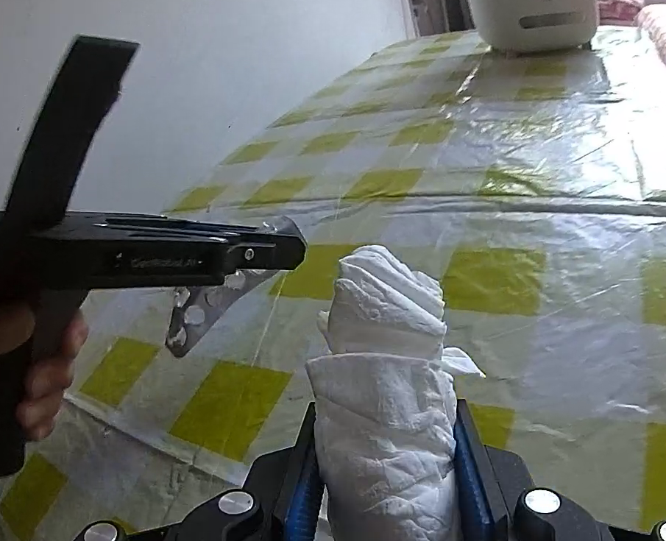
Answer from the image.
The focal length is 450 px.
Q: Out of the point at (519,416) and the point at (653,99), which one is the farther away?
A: point at (653,99)
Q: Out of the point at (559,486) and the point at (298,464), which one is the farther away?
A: point at (559,486)
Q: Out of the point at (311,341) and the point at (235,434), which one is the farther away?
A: point at (311,341)
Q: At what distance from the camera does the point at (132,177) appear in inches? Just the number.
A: 26.6
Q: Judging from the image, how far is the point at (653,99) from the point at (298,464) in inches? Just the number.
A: 19.9
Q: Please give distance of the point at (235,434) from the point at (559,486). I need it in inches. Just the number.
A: 5.9
